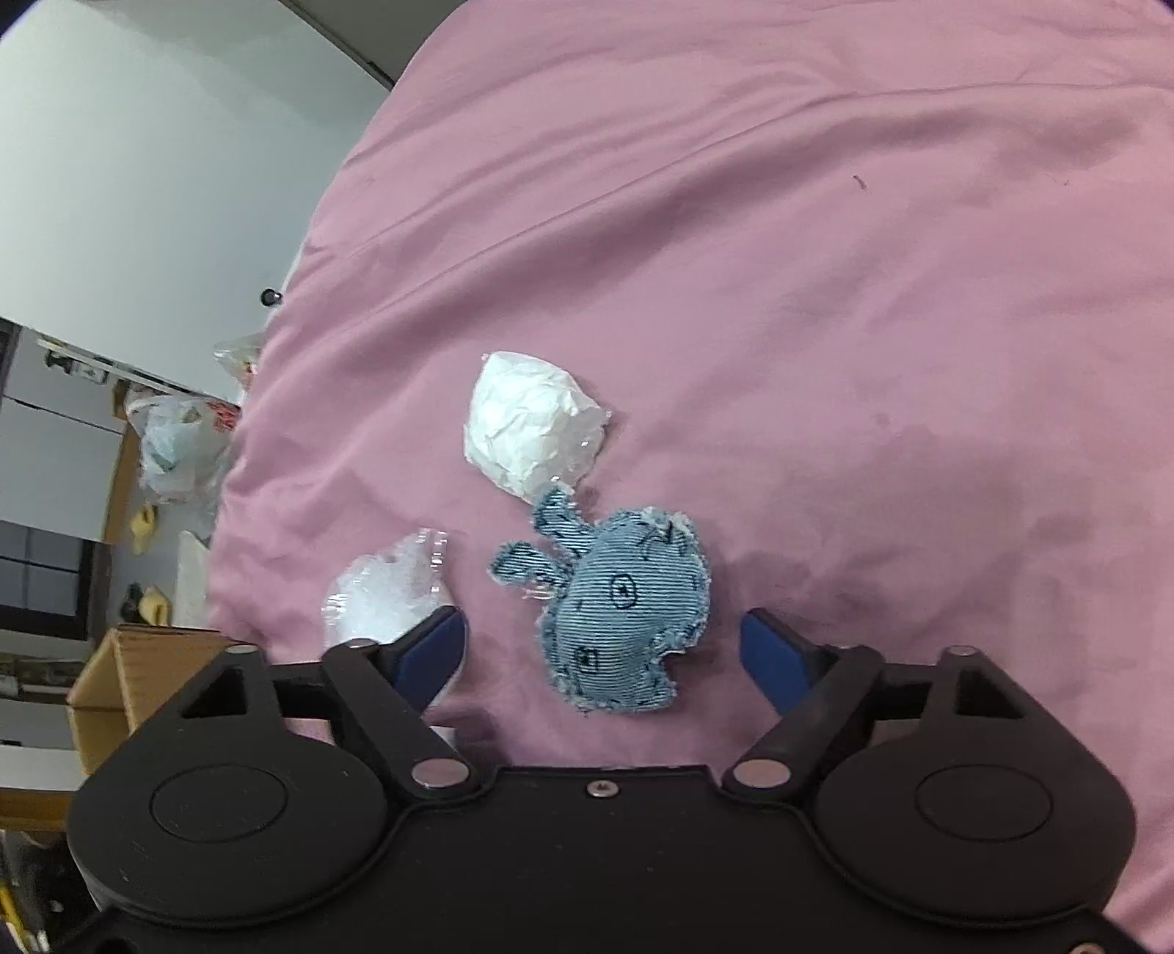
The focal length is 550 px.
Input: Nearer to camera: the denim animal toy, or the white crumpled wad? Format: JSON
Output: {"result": "denim animal toy"}
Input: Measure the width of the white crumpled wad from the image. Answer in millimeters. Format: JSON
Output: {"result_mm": 45}
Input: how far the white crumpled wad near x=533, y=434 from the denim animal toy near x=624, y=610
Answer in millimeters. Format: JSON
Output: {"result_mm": 59}
